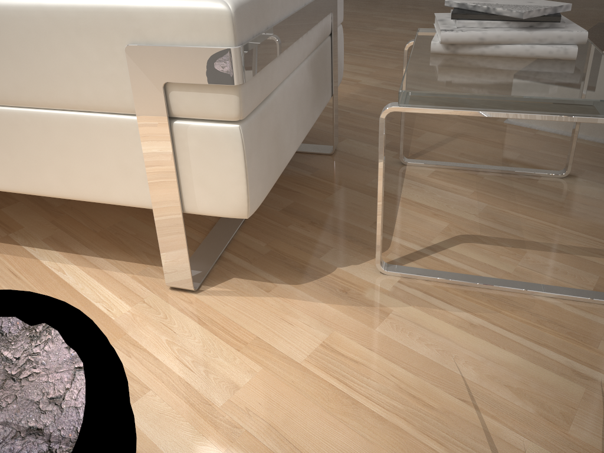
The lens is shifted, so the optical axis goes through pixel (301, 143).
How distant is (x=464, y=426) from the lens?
2.46ft

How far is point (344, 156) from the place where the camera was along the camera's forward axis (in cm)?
160

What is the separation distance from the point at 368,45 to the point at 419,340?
225cm

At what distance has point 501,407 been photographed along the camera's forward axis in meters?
0.78

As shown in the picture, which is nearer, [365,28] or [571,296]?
[571,296]

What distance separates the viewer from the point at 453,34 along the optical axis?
42.6 inches

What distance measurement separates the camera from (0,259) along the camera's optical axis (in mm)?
1168

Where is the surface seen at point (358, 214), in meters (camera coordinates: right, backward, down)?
(0.14, -1.29, 0.18)

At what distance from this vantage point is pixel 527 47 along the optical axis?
1.06 m

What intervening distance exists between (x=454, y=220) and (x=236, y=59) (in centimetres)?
72

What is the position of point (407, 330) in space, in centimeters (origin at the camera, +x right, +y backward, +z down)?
(19, -93, 33)

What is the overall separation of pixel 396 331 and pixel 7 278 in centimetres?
82

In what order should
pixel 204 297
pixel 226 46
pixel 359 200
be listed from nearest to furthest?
pixel 226 46, pixel 204 297, pixel 359 200

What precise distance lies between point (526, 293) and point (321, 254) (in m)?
0.42

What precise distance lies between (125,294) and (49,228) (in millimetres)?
370

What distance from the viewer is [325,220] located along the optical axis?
127 cm

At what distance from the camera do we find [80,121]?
37.0 inches

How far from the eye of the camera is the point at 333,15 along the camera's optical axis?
4.73 feet

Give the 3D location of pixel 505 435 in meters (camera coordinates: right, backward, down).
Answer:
(0.29, -0.74, 0.41)

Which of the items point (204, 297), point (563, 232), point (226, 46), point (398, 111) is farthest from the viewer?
point (563, 232)

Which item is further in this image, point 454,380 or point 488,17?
point 488,17

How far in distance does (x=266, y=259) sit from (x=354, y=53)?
6.03 feet

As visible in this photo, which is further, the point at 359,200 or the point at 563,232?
the point at 359,200
